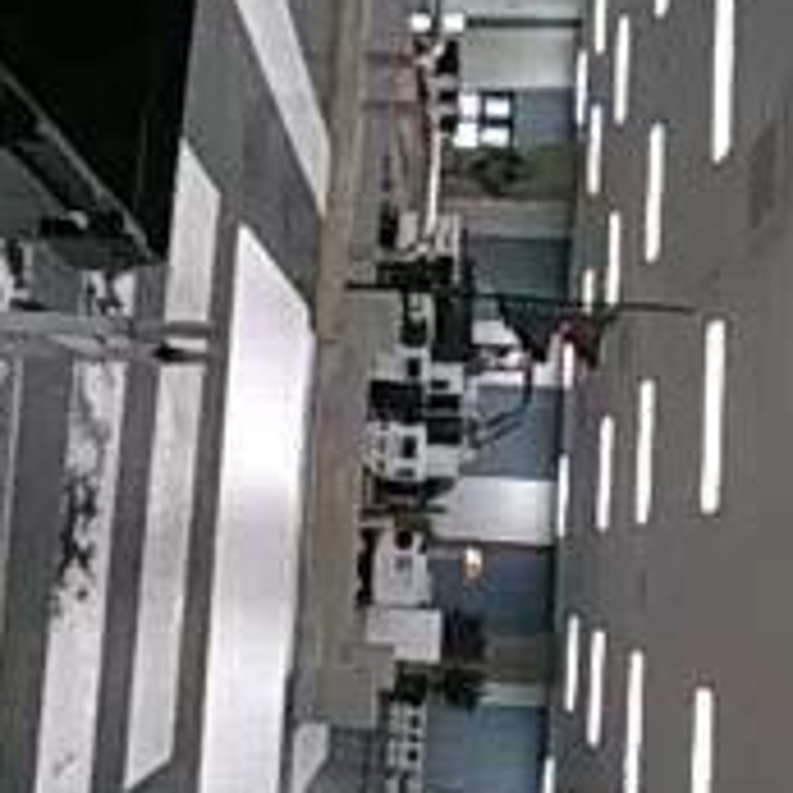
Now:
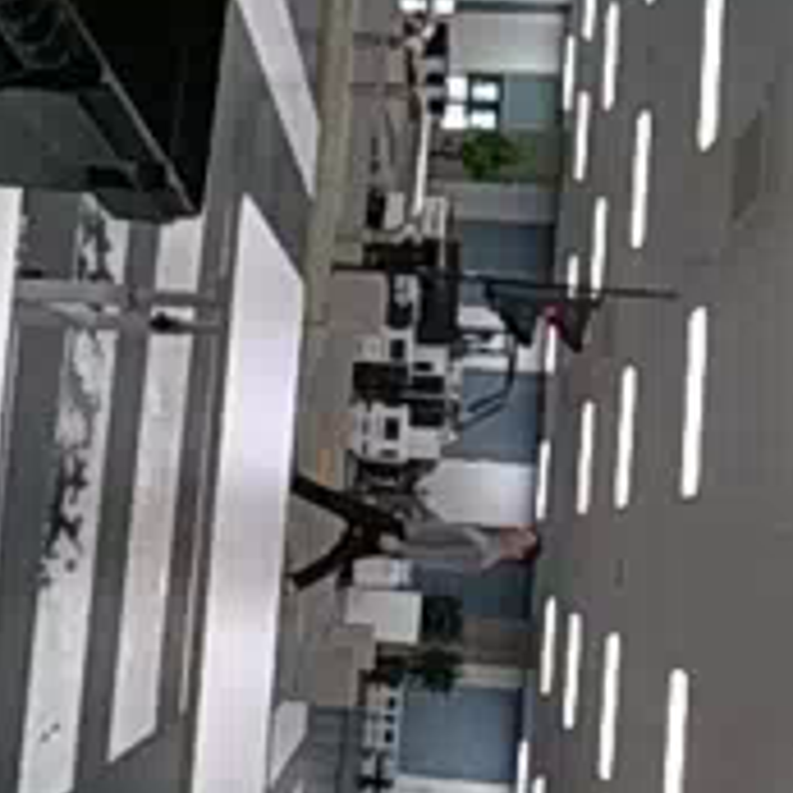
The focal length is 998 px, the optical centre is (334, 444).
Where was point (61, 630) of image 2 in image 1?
[74, 660]
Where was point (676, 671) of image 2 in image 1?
[700, 689]
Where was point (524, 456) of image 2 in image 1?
[543, 471]
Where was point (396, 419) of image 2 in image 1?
[413, 437]
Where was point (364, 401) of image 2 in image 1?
[380, 419]
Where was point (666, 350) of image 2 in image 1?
[684, 364]
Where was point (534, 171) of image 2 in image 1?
[548, 187]
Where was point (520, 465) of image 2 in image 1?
[538, 480]
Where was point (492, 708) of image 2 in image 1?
[517, 726]
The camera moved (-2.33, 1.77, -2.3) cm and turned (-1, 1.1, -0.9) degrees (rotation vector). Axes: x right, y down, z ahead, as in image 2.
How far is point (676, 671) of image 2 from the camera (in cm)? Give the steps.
Match in image 1: (700, 689)
Lens distortion: small
With the camera's turn undone = (700, 689) rotated by (1, -1.1, 0.9) degrees = (673, 675)
Disparity in y = 675 - 671 = 4 px, too small to triangulate
Depth ~ 675.4 cm
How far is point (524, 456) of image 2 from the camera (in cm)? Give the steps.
Match in image 1: (543, 471)
Lens distortion: small
With the camera's turn undone = (543, 471) rotated by (1, -1.1, 0.9) degrees = (523, 457)
Disparity in x = 523 - 524 = -1 px, too small to triangulate
Depth ~ 1340.4 cm
